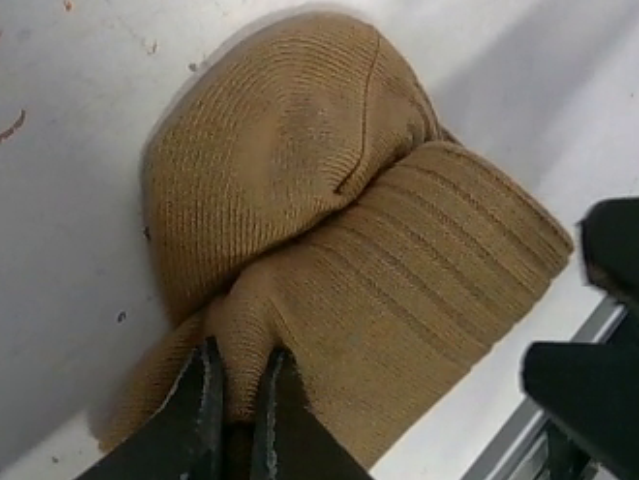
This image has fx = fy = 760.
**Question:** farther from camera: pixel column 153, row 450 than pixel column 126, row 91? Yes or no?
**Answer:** no

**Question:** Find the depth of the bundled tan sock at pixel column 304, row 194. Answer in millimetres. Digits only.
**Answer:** 147

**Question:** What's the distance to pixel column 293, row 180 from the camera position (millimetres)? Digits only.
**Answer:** 145

